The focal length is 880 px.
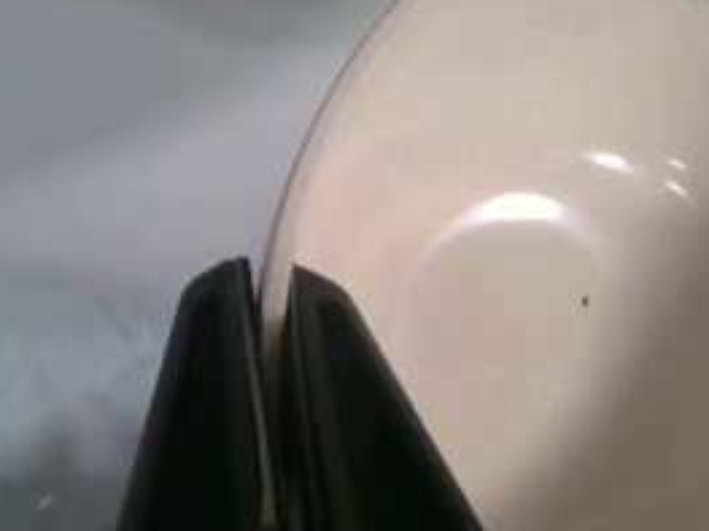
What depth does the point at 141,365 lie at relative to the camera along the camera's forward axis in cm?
70.9

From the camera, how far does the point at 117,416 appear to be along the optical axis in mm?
696

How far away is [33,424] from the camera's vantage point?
0.662 meters

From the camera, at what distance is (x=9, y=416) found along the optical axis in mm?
655
